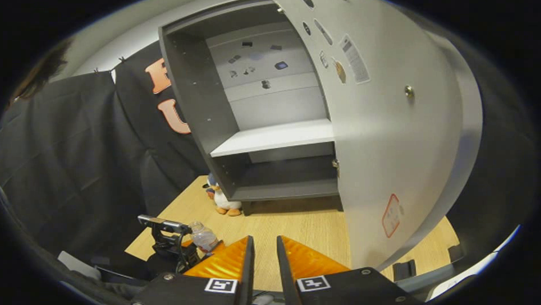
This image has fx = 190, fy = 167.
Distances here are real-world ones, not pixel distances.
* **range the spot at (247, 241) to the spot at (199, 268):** 51 mm
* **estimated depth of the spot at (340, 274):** 68 mm
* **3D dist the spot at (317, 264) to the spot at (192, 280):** 74 mm
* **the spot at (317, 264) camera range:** 90 mm
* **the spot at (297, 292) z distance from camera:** 58 mm
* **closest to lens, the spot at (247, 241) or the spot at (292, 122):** the spot at (247, 241)
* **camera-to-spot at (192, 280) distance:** 63 mm
